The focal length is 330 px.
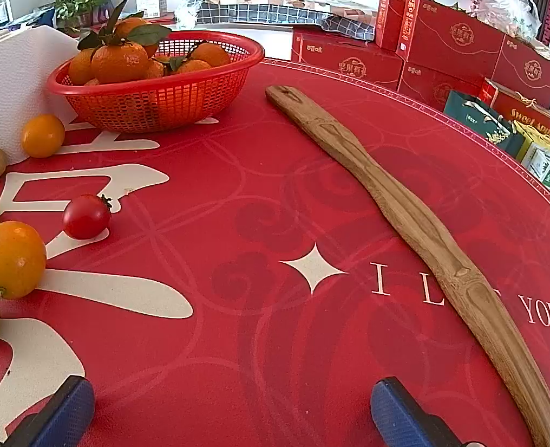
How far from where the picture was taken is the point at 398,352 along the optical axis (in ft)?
0.40

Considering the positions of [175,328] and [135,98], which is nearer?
[175,328]

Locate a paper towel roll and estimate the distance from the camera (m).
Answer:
(1, 76), 0.157 m

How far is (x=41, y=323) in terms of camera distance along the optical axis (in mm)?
111

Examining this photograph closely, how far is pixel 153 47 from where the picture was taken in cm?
22.3

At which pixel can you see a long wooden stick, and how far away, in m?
(434,260), 0.150 m

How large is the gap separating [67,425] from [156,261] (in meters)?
0.08

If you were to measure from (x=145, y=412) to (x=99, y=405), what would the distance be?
1.7cm

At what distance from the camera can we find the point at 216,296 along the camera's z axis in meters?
0.13

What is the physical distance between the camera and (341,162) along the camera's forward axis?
0.21 meters

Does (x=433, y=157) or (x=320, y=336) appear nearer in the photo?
(x=320, y=336)

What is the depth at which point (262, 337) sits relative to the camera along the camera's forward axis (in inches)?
4.73

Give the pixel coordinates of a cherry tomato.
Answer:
(86,216)

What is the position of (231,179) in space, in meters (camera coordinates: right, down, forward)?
(-0.024, -0.026, 0.190)

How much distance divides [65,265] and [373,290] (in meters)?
0.14

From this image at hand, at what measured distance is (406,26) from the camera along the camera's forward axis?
107.6 cm

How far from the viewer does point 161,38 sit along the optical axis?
0.22 meters

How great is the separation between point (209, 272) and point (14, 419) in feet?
0.34

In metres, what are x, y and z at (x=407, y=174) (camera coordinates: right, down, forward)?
(0.091, -0.036, 0.217)
